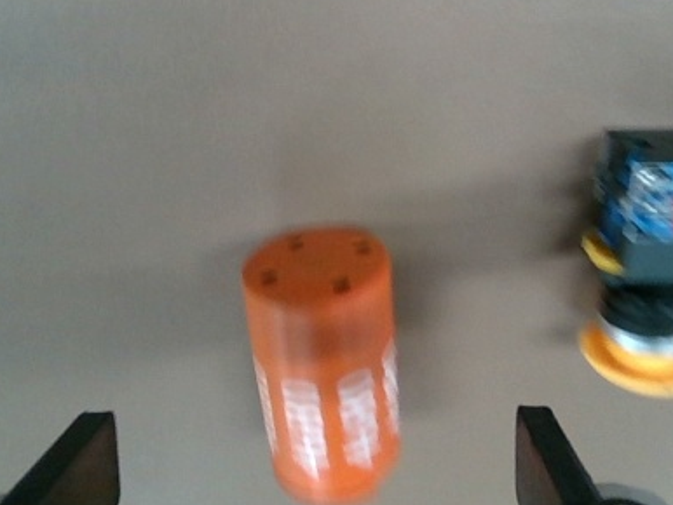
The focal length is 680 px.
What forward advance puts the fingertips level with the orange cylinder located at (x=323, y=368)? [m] About 0.03 metres
